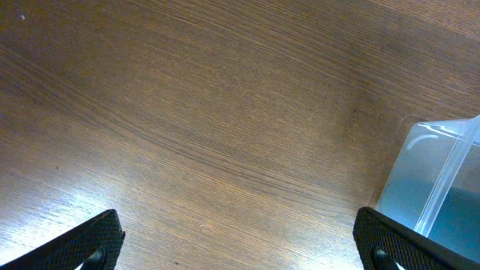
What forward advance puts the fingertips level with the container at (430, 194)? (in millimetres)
That'd be 98 millimetres.
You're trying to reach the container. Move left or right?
It's right for the container.
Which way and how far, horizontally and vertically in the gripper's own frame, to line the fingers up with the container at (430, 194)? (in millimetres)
The gripper should go 169 millimetres to the right and 69 millimetres down.
